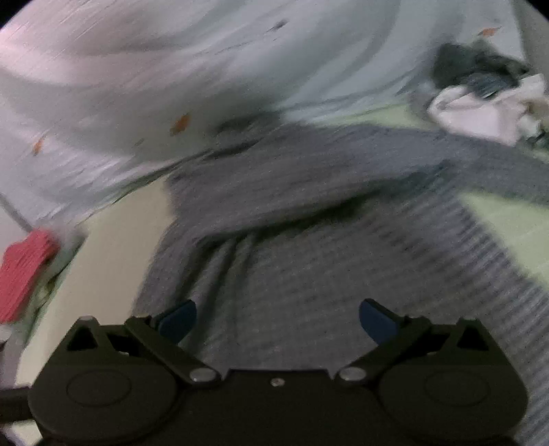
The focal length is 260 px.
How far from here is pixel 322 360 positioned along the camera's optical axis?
0.194 metres

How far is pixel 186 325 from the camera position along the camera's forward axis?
0.109 meters

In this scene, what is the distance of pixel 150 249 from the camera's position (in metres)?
0.392

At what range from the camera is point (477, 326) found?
6.5 cm

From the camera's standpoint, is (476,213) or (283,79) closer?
(476,213)

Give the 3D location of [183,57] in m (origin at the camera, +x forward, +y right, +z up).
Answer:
(0.381, -0.187, 0.343)

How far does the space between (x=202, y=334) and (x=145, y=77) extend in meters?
0.485

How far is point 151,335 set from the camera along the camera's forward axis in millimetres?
71

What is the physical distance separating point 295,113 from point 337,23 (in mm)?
229

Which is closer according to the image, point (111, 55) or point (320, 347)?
point (320, 347)

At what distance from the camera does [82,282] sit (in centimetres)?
39.7

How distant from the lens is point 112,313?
316 millimetres

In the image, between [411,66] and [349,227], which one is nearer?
[349,227]

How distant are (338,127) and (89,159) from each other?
595 millimetres

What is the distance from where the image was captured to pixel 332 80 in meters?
0.460

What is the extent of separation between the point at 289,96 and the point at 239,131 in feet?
0.434

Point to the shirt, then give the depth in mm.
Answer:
(308, 274), 256 mm

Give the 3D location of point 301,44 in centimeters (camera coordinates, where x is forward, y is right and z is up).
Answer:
(38.7, 4.1, 36.4)
